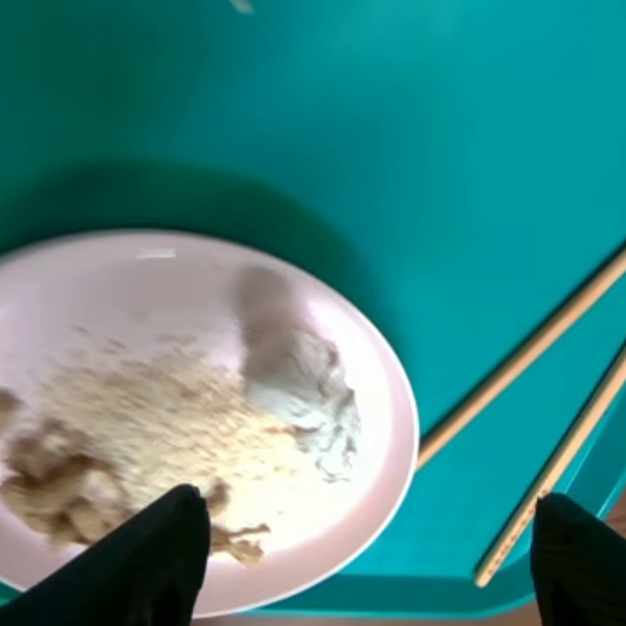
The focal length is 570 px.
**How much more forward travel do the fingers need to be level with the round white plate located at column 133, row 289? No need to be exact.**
10 cm.

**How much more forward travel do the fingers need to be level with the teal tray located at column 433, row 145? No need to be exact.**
12 cm.

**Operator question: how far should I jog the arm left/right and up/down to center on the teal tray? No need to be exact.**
Right: 2 cm, then up: 4 cm.

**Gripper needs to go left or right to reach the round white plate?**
Left.

